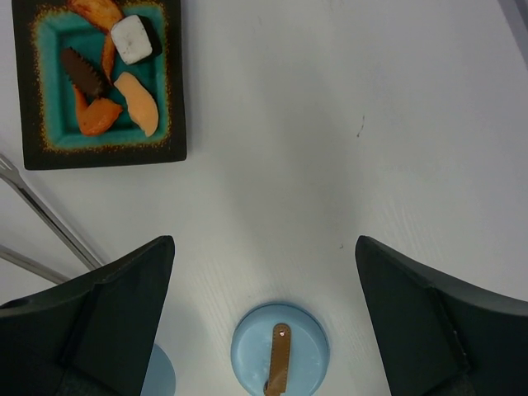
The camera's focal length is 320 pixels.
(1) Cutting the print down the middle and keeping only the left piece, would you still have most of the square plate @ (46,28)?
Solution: yes
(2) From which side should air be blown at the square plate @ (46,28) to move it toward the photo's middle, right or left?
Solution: left
